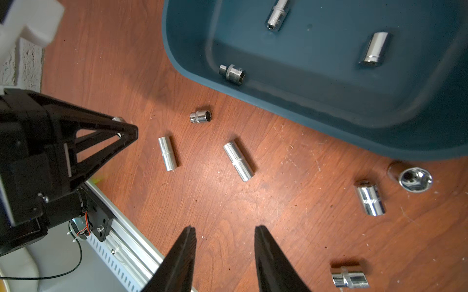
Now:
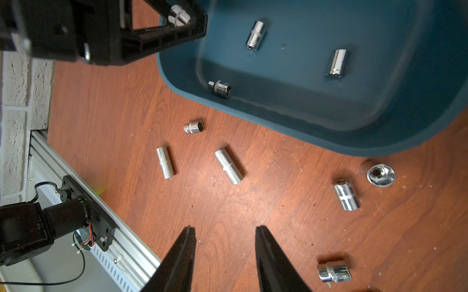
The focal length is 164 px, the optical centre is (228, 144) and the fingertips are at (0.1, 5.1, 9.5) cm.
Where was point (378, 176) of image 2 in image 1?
[410, 179]
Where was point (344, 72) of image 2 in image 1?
[382, 60]
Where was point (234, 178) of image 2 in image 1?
[244, 175]
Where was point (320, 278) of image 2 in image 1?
[333, 282]
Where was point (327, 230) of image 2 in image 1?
[343, 233]
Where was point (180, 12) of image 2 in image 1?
out of view
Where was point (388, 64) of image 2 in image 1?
[435, 53]
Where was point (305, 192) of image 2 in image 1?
[322, 192]
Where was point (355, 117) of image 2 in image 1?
[389, 113]
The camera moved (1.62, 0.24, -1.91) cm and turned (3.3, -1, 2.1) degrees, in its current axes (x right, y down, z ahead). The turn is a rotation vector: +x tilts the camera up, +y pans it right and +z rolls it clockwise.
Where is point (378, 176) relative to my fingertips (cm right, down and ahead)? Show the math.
Match in image 1: (410, 179)
Lens distortion: small
With the camera's turn undone = (410, 179) rotated by (-3.3, 1, -2.1) degrees = (420, 183)
Shift in x = 420 - 378 = 42 px
Pixels from centre = 420 - 228 = 192 px
Depth = (focal length * move right - pixels from centre * move ahead) / shift = (164 * 1.62 - 192 * (-1.91)) / 42 = (265.68 - (-366.72)) / 42 = 632.4 / 42 = 15.1 cm
Right of the camera ≈ 13.9 cm
Down from the camera ≈ 2.7 cm
Offset = (right, down, depth) - fingertips = (13.9, 2.7, 15.1) - (0.1, 5.1, 9.5) = (13.8, -2.4, 5.6) cm
If I closed now, would that point be between the fingertips? no
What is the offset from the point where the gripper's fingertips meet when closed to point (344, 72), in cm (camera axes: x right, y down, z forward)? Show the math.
Match in image 1: (382, 60)
Lens distortion: small
With the camera's turn undone = (382, 60) rotated by (-3.3, 1, -2.1) degrees = (380, 65)
Shift in x = 380 - 344 = 36 px
Pixels from centre = 380 - 228 = 152 px
Depth = (focal length * move right - pixels from centre * move ahead) / shift = (164 * 1.62 - 152 * (-1.91)) / 36 = (265.68 - (-290.32)) / 36 = 556 / 36 = 15.4 cm
Right of the camera ≈ 11.0 cm
Down from the camera ≈ -6.3 cm
Offset = (right, down, depth) - fingertips = (11.0, -6.3, 15.4) - (0.1, 5.1, 9.5) = (10.9, -11.4, 5.9) cm
If I closed now, would that point be between the fingertips? no
